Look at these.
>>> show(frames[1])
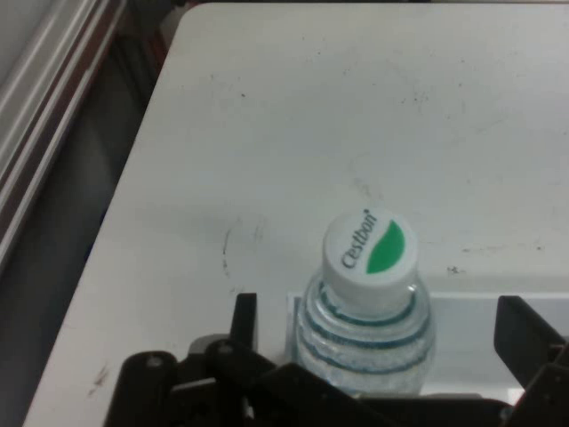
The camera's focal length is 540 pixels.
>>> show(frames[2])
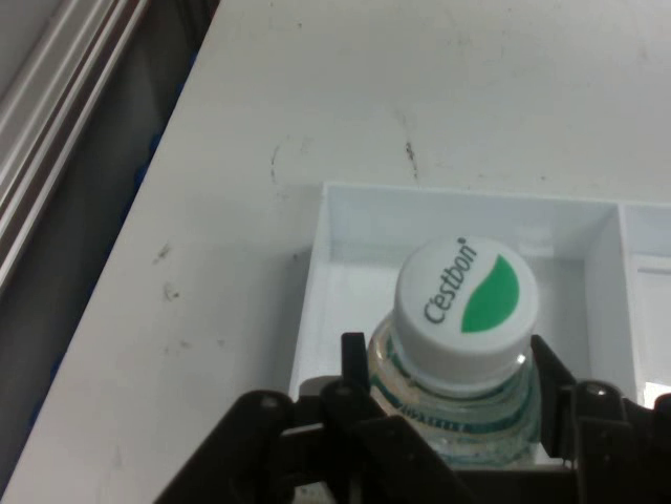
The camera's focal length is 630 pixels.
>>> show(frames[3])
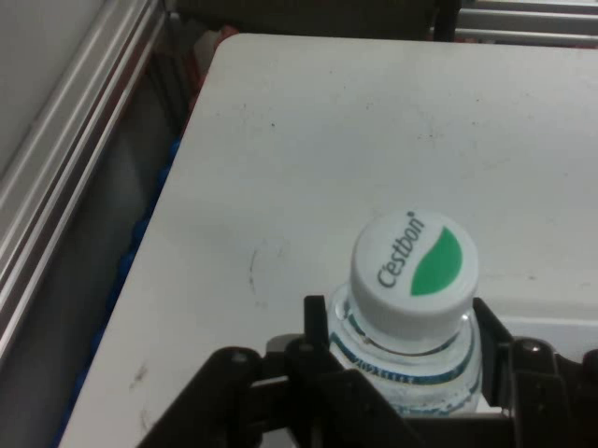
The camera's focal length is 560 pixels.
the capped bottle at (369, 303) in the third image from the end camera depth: 19.0 cm
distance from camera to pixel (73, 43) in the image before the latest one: 69.3 cm
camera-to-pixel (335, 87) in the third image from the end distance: 49.9 cm
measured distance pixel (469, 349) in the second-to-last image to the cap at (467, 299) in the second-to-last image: 1.3 cm
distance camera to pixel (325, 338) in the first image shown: 21.6 cm
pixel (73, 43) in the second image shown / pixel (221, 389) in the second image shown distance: 45.4 cm
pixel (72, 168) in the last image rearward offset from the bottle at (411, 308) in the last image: 50.2 cm
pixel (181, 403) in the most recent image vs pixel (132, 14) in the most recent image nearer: pixel (181, 403) in the most recent image
